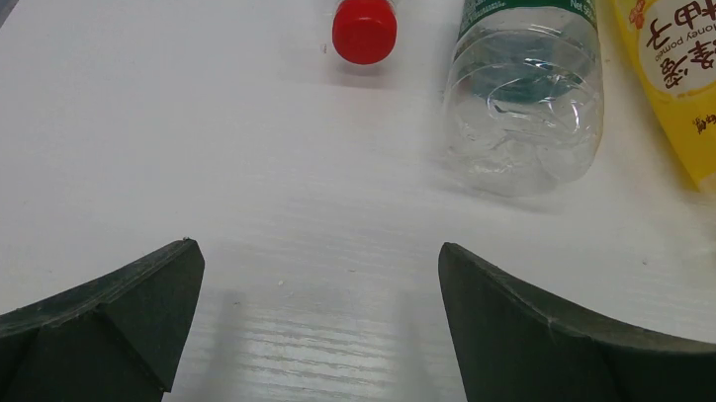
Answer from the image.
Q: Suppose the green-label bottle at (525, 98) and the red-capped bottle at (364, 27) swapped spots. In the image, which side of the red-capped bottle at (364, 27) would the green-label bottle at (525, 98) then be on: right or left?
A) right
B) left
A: B) left
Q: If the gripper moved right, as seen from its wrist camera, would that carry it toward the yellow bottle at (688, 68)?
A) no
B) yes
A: B) yes
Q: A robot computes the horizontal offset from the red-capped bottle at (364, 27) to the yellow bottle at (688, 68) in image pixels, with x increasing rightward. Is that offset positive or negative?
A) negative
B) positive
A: B) positive
